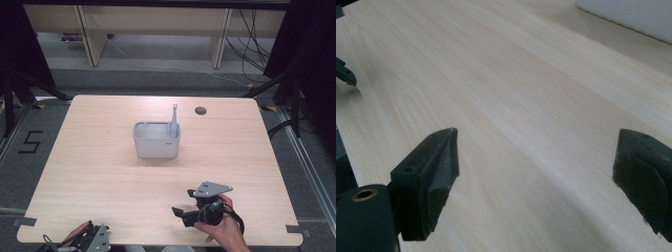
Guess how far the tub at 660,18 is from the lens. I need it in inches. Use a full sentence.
The range from the camera to the tub at 660,18 is 7.6 in.
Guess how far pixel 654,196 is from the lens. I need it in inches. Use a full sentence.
The range from the camera to pixel 654,196 is 2.8 in.
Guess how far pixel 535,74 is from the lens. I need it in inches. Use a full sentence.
The range from the camera to pixel 535,74 is 8.4 in.
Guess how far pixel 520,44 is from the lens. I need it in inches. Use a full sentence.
The range from the camera to pixel 520,44 is 9.6 in.
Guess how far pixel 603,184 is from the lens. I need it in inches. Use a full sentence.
The range from the camera to pixel 603,184 is 5.7 in.
